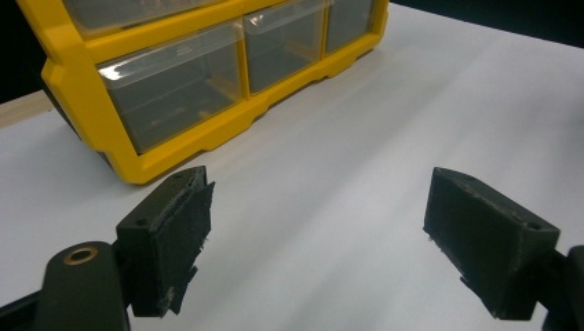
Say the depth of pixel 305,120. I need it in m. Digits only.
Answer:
0.325
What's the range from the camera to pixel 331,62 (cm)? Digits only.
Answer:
37.1
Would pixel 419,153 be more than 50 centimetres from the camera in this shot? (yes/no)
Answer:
no
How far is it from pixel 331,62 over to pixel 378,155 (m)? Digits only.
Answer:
0.146
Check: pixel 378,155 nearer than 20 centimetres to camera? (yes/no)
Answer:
no
